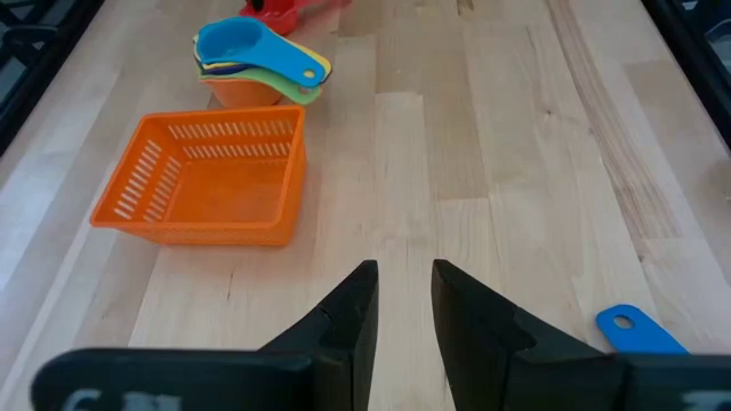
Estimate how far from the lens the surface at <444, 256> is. About 279mm.
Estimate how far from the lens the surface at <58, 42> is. About 496mm.
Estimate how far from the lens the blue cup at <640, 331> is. About 225mm.
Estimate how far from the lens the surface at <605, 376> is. About 38mm.
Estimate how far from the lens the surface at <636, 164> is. About 293mm.
